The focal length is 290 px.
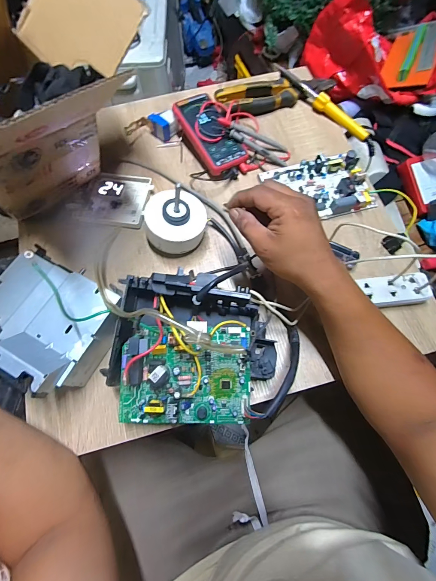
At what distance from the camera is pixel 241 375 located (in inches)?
14.17

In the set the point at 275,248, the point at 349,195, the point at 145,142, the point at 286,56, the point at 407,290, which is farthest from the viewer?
the point at 286,56

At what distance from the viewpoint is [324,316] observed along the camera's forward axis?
35.3cm

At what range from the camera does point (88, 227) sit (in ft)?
1.577

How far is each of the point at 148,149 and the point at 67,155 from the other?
0.173 meters

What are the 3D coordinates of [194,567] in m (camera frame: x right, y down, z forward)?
(-0.034, 0.399, 0.423)

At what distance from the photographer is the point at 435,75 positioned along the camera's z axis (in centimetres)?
80.7

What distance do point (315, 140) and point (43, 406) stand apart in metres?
0.615

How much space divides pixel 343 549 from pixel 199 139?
0.585 meters

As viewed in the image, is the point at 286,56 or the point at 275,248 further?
the point at 286,56

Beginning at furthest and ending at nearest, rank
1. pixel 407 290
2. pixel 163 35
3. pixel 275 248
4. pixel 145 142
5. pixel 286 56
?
pixel 286 56 > pixel 163 35 > pixel 145 142 > pixel 407 290 > pixel 275 248

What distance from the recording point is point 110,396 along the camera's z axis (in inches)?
15.58

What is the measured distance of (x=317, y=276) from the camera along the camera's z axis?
31.9 centimetres

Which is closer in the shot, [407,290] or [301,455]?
[407,290]

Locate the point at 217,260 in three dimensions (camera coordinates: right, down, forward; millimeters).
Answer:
(-1, -47, 463)

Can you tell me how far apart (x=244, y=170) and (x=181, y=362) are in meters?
0.344

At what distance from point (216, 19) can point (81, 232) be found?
5.422ft

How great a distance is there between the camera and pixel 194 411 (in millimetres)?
357

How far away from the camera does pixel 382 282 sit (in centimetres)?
42.3

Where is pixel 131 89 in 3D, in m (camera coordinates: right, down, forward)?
(-0.286, -0.664, 0.972)

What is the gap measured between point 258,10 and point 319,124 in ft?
2.991

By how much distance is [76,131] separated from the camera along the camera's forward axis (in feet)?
1.267

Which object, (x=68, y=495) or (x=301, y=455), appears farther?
(x=301, y=455)
